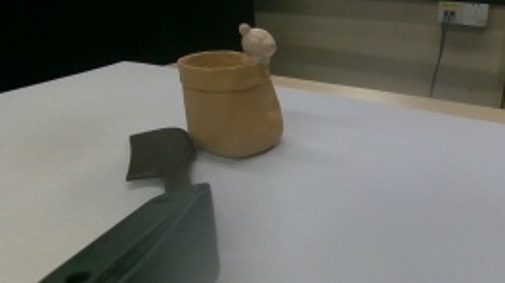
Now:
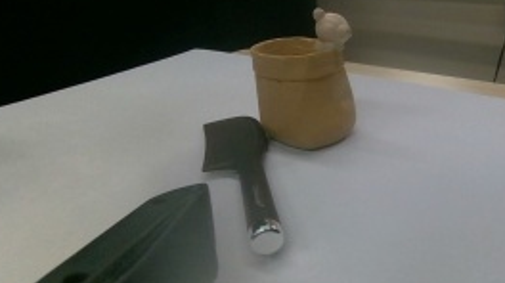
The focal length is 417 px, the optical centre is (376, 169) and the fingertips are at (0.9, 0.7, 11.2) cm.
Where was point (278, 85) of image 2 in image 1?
[204, 96]
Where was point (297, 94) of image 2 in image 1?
[224, 105]
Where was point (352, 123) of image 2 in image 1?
[280, 133]
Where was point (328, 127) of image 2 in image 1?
[255, 136]
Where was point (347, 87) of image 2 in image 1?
[274, 98]
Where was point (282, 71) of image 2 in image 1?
[208, 83]
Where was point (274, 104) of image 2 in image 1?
[201, 114]
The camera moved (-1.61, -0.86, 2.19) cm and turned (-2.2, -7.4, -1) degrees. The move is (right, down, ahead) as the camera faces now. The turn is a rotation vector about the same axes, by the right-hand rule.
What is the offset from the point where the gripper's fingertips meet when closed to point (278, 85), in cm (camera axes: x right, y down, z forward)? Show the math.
In image 1: (204, 96)
Lens distortion: small
Without the rotation = (204, 96) rotated by (2.2, 7.4, 1) degrees = (265, 80)
Shift in x = 265 - 278 = -13 px
Pixels from centre = 265 - 376 = -111 px
Depth = (focal length · move right - pixels from centre · move ahead) / shift = (417 · (-1.61) - (-111) · 2.19) / (-13) = (-671.37 - (-243.09)) / (-13) = -428.28 / (-13) = 32.9 cm
Right of the camera = (x - centre x) · depth / focal length = (278 - 376) · 32.9 / 417 = -7.7 cm
Down from the camera = (y - centre y) · depth / focal length = (85 - 169) · 32.9 / 417 = -6.6 cm
Offset = (right, down, depth) - fingertips = (-7.7, -6.6, 32.9) - (0.9, 0.7, 11.2) = (-8.6, -7.3, 21.7) cm
Would closing now pinch that exact spot? no
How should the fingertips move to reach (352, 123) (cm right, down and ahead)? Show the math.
In image 1: (280, 133)
Lens distortion: small
Without the rotation = (280, 133) rotated by (2.2, 7.4, 1) degrees = (336, 117)
Shift in x = 336 - 352 = -16 px
Pixels from centre = 336 - 376 = -40 px
Depth = (focal length · move right - pixels from centre · move ahead) / shift = (417 · (-1.61) - (-40) · 2.19) / (-16) = (-671.37 - (-87.6)) / (-16) = -583.77 / (-16) = 36.5 cm
Right of the camera = (x - centre x) · depth / focal length = (352 - 376) · 36.5 / 417 = -2.1 cm
Down from the camera = (y - centre y) · depth / focal length = (123 - 169) · 36.5 / 417 = -4.0 cm
Offset = (right, down, depth) - fingertips = (-2.1, -4.0, 36.5) - (0.9, 0.7, 11.2) = (-3.0, -4.7, 25.3) cm
Would closing now pinch that exact spot? no
